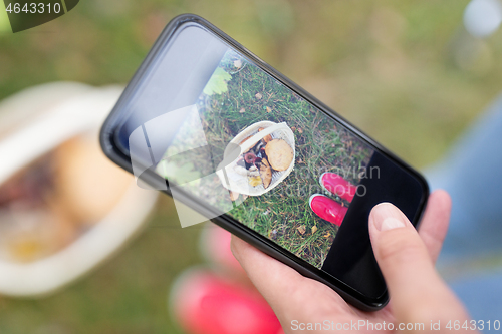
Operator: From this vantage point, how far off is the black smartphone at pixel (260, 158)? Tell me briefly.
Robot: Somewhere near 16.9 cm.
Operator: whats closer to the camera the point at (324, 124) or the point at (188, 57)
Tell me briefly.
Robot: The point at (188, 57) sits closer.
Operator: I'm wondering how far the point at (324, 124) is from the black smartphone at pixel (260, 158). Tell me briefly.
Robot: That's roughly 4.0 cm.
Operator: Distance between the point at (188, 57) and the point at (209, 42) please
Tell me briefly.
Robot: Just about 1.2 cm.
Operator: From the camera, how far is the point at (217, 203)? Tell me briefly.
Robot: 16.4 cm or so.
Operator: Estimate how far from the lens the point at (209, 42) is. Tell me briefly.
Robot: Estimated at 16.3 cm.
